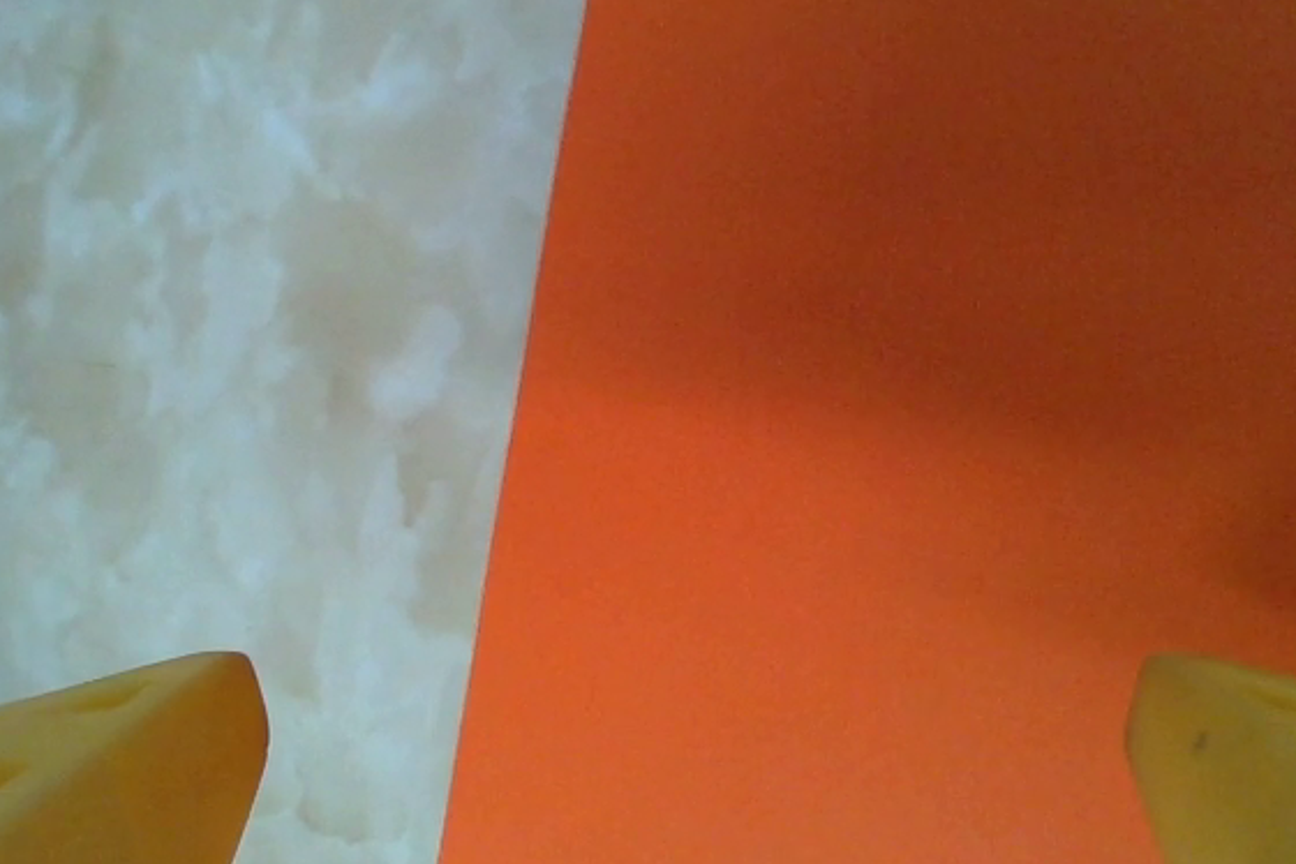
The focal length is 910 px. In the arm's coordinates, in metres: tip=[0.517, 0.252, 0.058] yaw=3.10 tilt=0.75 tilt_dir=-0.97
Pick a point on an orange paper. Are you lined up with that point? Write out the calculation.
Orange paper: at (978, 345)
Spot straight below the gripper: (840, 635)
Gap right in the image ≈ 0.021 m
Gap up in the image ≈ 0.040 m
Image right, in the arm's axes = (cos(yaw), sin(yaw)) = (cos(3.10), sin(3.10)) = (-0.999, 0.042)
Image up, in the arm's axes = (-sin(yaw), cos(yaw)) = (-0.042, -0.999)
Move = gap right × image right + gap up × image up = 0.021 × (-0.999, 0.042) + 0.040 × (-0.042, -0.999) = (-0.023, -0.039) m
Goal = tip + move = (0.517, 0.252) + (-0.023, -0.039) = (0.494, 0.213) m
Length of the move = √((-0.023)² + (-0.039)²) = 0.045 m
Lined up (within 0.02 m)? 0.045 ≥ 0.02, so no
